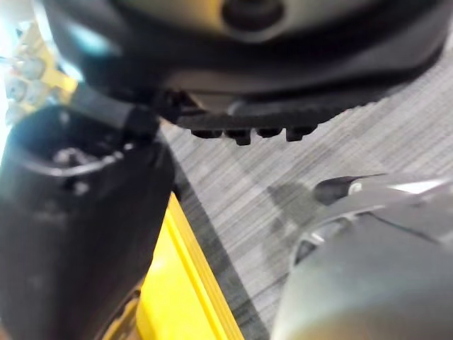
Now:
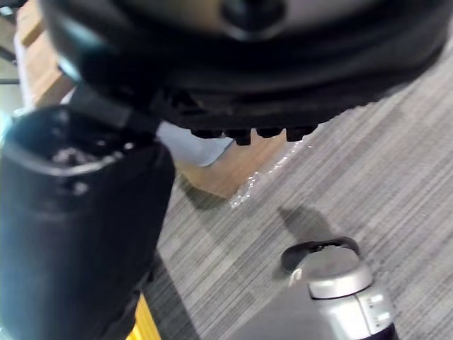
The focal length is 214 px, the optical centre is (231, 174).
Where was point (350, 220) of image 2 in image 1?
[391, 159]
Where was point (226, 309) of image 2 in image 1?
[248, 234]
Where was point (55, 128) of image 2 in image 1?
on the gripper
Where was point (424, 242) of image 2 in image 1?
out of view
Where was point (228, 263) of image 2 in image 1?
[254, 194]
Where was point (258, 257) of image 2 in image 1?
[286, 190]
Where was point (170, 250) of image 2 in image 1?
[194, 178]
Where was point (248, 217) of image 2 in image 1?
[279, 150]
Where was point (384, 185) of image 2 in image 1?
[436, 126]
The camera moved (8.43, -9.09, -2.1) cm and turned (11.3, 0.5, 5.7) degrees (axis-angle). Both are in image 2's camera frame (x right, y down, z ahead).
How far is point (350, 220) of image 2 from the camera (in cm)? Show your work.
Match in image 1: (391, 159)
Lens distortion: small
Corrected for the turn = (391, 159) rotated by (-11.3, -0.5, -5.7) degrees = (388, 186)
Parallax in x = 388 - 350 = 38 px
Pixels from centre = 388 - 231 = 157 px
Depth = (focal length * move right - pixels from centre * move ahead) / parallax = (214 * 8.43 - 157 * (-2.1)) / 38 = (1804.02 - (-329.7)) / 38 = 2133.72 / 38 = 56.2 cm
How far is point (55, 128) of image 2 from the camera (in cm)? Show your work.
Match in image 1: it moves with the camera, so can't triangulate
Depth by eye: about 4.2 cm
